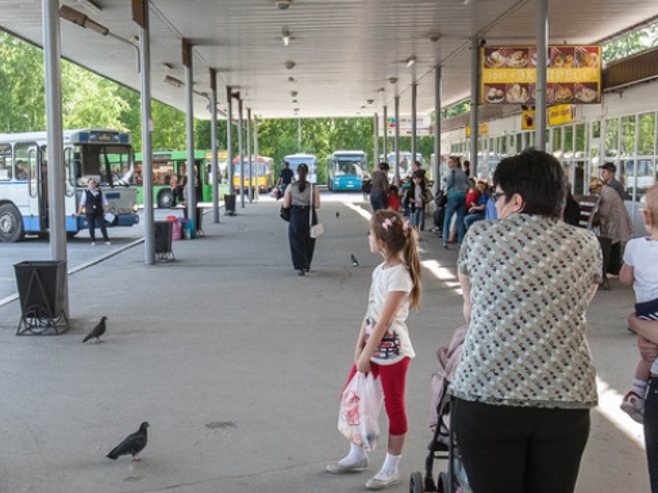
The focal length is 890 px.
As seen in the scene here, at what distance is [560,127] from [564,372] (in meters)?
25.3

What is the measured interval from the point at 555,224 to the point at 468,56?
2274 centimetres

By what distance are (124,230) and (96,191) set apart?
5.72m

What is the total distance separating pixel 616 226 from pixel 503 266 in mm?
10001

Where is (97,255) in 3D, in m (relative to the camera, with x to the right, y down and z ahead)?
(-4.84, 0.20, 18.33)

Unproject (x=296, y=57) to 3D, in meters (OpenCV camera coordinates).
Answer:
(-0.91, -5.28, 24.79)

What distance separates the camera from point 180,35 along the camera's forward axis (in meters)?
20.7

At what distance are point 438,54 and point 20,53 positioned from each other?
41055mm

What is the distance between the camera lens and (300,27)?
64.7 ft

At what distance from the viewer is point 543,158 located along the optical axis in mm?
3032

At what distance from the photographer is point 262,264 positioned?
16034mm

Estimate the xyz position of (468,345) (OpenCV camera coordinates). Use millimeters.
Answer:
(464, 331, 3016)

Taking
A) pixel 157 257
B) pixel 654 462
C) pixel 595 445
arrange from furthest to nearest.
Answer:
pixel 157 257 > pixel 595 445 > pixel 654 462

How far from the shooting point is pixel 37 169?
73.7ft

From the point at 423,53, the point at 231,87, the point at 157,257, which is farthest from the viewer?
the point at 231,87

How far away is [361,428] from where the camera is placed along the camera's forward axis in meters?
4.65

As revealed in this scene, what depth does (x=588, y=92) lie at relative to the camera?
17561 millimetres

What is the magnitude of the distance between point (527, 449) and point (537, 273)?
587 millimetres

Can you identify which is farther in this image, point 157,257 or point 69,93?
point 69,93

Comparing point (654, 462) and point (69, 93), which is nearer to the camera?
point (654, 462)

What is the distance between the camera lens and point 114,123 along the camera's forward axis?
63.9m

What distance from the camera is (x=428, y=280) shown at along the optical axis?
13.8 m

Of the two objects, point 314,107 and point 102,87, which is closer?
point 314,107
